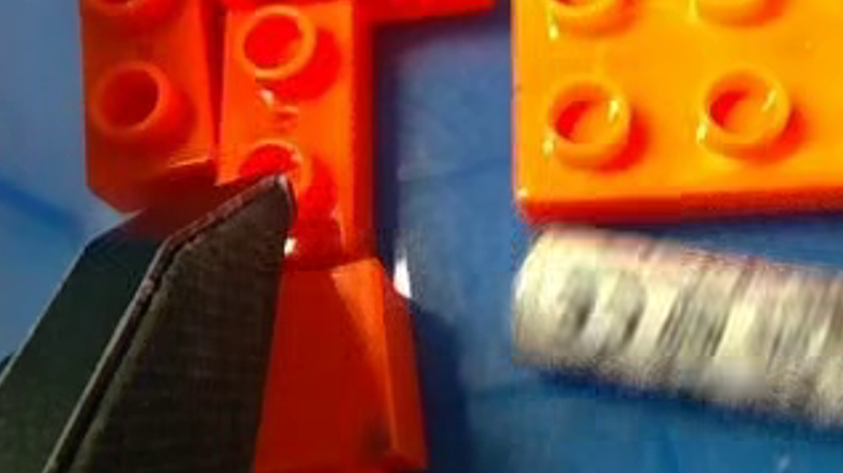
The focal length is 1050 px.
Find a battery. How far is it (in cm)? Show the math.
Position in the image: (804, 344)
Edges: (762, 416), (789, 267)
Apparent size = sqrt((789 - 762)^2 + (416 - 267)^2) = 151 px
Physical size ≈ 1.5 cm
Depth = focal length * physical size / apparent size = 1050 * 1.5 / 151 = 10.4 cm
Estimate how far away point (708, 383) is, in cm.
10.3
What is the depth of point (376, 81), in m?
0.124
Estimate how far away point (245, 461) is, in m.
0.086
